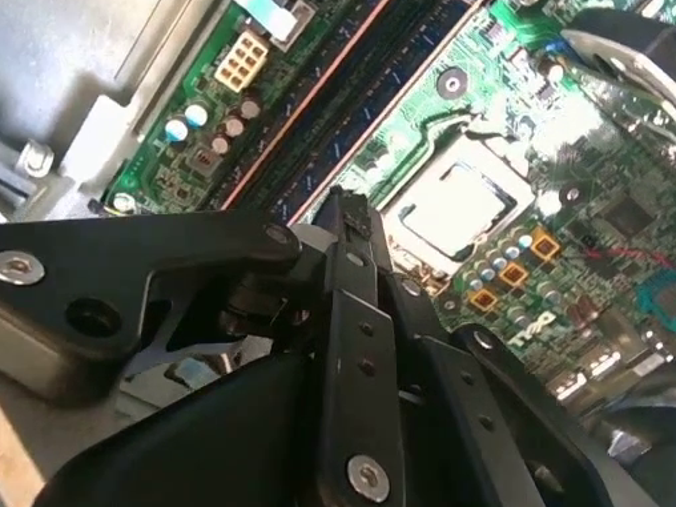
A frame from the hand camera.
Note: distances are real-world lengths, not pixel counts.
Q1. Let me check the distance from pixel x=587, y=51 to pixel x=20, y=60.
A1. 20.5 centimeters.

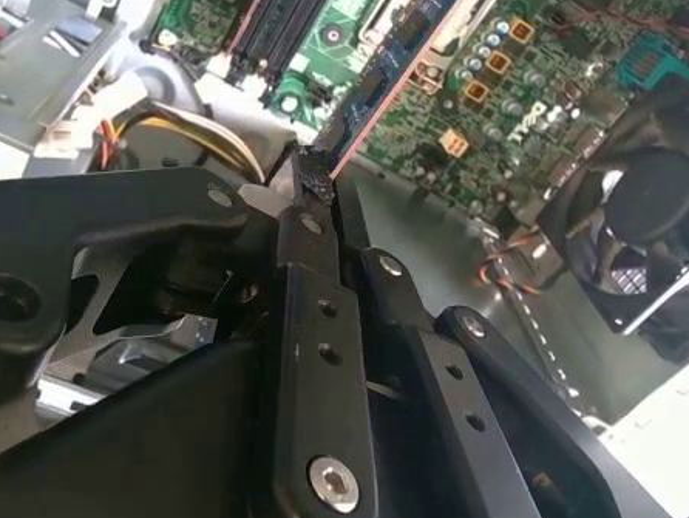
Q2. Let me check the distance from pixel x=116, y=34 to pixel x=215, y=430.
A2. 26.2 centimeters.

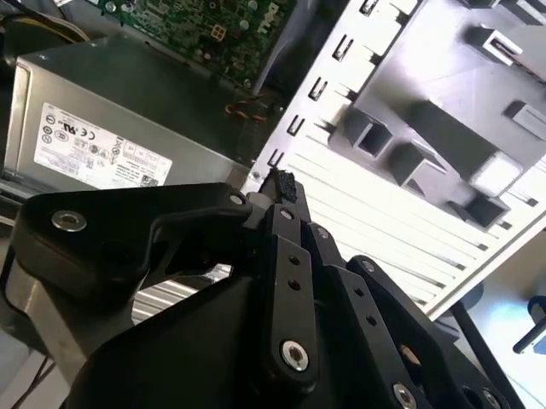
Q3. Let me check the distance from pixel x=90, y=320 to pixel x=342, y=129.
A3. 33.0 centimeters.

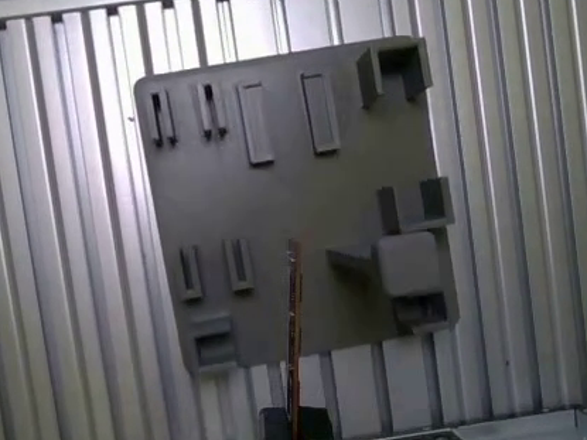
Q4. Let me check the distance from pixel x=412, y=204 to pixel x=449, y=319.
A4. 8.7 centimeters.

